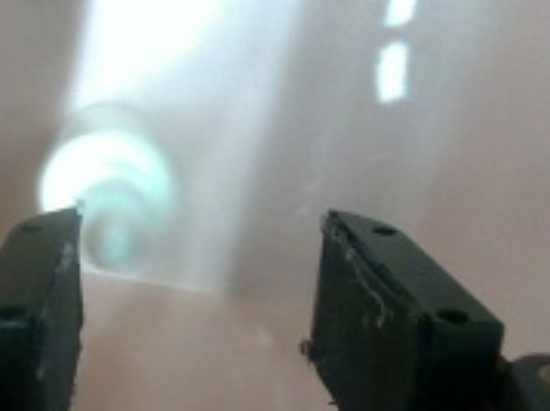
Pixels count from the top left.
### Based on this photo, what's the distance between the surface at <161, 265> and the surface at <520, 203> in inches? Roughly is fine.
4

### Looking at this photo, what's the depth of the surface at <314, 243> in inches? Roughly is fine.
8

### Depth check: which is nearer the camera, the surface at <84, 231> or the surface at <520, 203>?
surface at <84, 231>

